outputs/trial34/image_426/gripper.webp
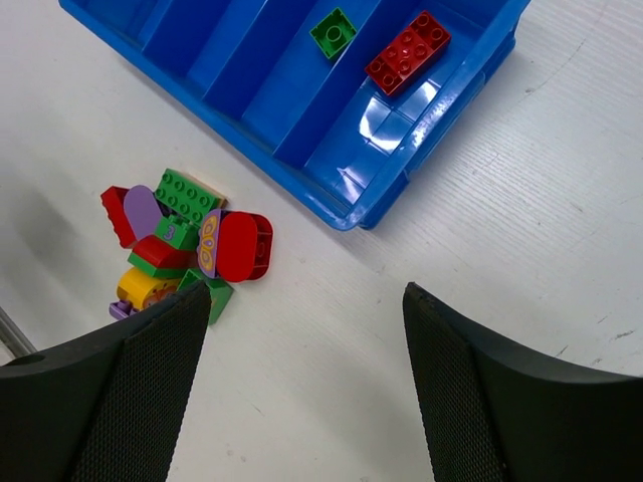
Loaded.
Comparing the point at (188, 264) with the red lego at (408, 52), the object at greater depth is the point at (188, 264).
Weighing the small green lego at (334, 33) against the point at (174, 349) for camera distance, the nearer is the point at (174, 349).
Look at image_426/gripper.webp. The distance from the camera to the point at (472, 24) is thirty-one centimetres.
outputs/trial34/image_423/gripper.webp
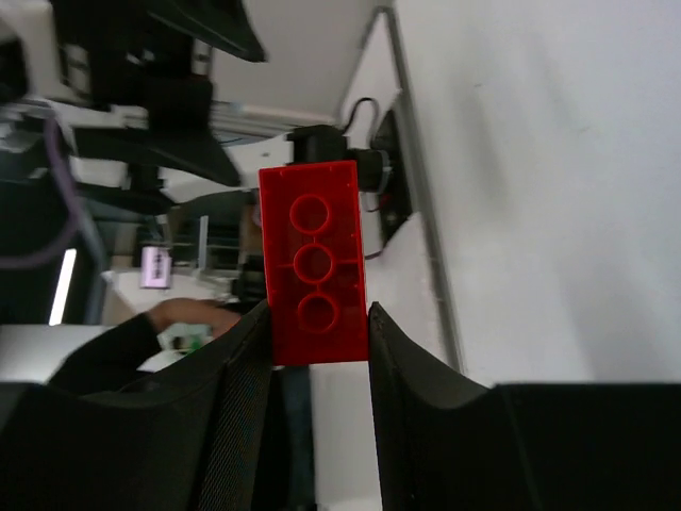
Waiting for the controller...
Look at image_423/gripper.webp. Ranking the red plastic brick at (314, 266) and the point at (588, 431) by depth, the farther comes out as the red plastic brick at (314, 266).
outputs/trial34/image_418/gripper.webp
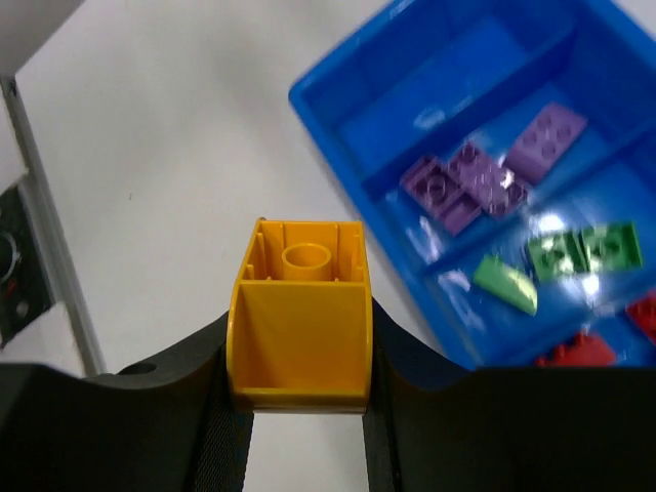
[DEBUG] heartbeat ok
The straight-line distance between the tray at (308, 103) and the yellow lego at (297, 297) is twenty-six centimetres.
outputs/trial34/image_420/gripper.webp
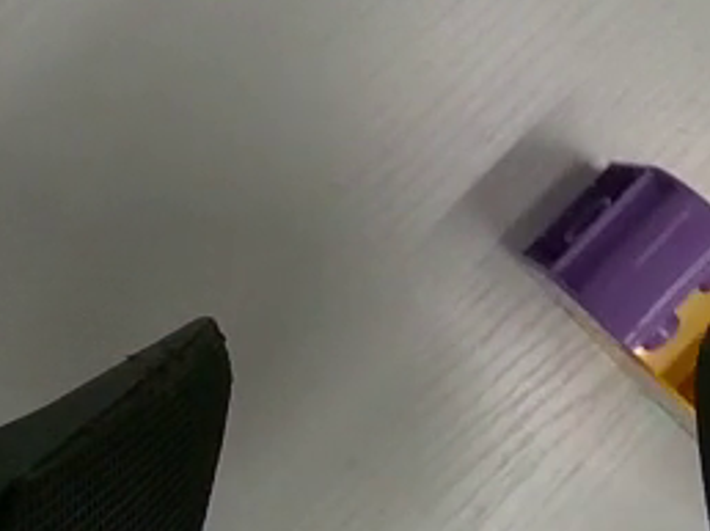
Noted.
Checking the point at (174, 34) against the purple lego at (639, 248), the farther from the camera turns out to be the point at (174, 34).
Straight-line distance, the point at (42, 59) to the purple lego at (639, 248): fourteen centimetres.
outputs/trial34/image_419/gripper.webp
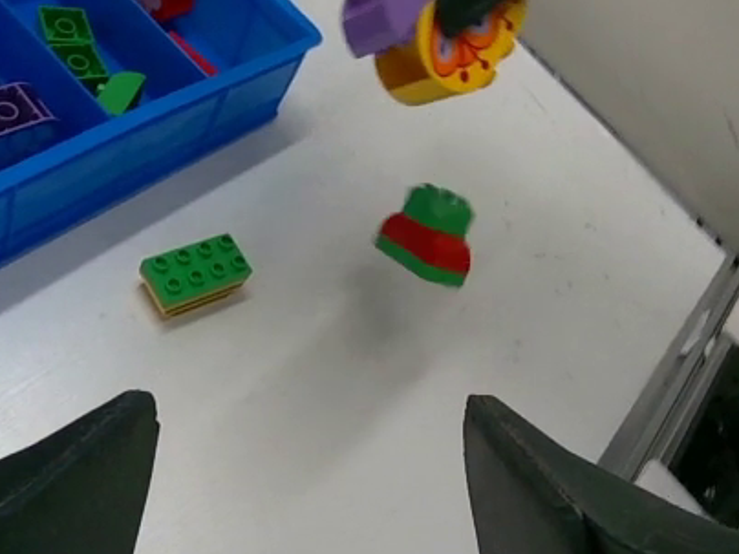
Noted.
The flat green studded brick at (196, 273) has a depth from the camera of forty-four centimetres.
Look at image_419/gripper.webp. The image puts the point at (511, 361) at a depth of fifty-six centimetres.
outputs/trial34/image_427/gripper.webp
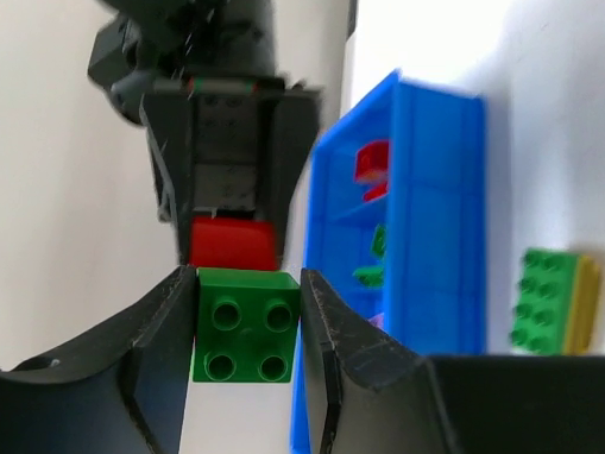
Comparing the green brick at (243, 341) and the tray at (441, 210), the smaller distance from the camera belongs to the green brick.
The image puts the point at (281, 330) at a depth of thirteen centimetres.
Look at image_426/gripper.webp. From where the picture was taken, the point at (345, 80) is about thirty-one centimetres away.
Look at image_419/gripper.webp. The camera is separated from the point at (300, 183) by fifty-six centimetres.
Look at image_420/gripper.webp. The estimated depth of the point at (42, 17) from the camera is twenty-five centimetres.
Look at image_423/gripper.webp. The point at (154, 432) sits five centimetres from the camera.
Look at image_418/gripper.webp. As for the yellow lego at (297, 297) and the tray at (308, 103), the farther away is the tray.
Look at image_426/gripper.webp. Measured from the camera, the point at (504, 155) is thirty-one centimetres away.
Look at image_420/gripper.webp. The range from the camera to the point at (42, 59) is twenty-five centimetres.
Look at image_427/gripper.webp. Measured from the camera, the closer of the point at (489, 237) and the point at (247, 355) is the point at (247, 355).
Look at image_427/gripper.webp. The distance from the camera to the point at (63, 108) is sixty-one centimetres.
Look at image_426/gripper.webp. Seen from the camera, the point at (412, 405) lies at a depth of thirty-three centimetres.
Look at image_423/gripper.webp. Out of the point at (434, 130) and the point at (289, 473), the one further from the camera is the point at (289, 473).
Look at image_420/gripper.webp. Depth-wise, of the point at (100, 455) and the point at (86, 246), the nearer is the point at (100, 455).
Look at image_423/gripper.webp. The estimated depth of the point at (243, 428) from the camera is nine centimetres.
